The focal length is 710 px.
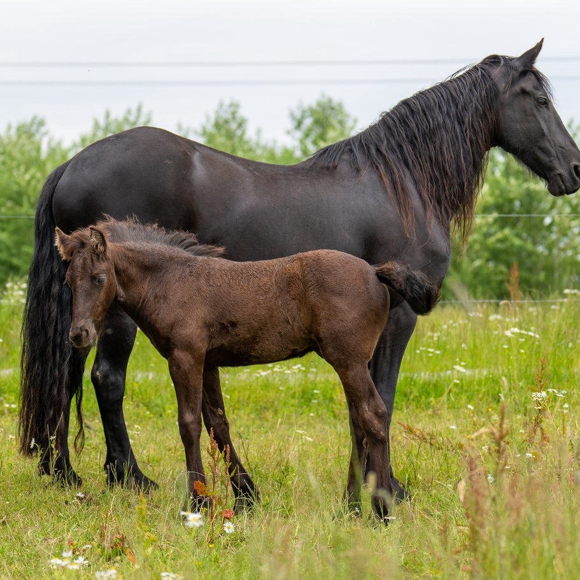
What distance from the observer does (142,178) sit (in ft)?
14.1

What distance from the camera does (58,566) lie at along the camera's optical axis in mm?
3017

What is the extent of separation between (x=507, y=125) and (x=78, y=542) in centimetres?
377

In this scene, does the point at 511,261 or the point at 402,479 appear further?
the point at 511,261

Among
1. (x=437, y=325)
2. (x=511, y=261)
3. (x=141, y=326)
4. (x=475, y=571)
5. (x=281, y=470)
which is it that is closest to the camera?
(x=475, y=571)

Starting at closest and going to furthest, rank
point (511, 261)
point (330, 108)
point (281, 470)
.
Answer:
point (281, 470)
point (511, 261)
point (330, 108)

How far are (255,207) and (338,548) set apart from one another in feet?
7.74

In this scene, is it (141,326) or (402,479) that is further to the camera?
(402,479)

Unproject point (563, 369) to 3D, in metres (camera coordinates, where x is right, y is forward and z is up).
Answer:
(2.60, 6.77, -0.76)

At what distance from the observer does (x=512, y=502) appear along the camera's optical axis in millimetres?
2206

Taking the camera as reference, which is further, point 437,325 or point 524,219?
point 524,219

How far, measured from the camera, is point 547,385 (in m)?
6.29

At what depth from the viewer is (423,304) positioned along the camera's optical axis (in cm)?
371

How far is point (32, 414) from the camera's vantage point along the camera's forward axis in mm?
4487

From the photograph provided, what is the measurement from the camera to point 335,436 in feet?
18.3

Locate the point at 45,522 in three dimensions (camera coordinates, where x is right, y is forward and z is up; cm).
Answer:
(-126, 369, -120)

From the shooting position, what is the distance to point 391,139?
477 cm

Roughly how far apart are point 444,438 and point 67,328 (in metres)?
2.70

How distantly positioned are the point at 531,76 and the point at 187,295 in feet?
9.58

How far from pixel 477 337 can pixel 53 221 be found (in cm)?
478

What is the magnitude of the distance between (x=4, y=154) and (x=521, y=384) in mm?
39040

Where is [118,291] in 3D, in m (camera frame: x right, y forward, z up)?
(-0.88, 3.67, -0.01)

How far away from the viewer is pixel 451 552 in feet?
8.98
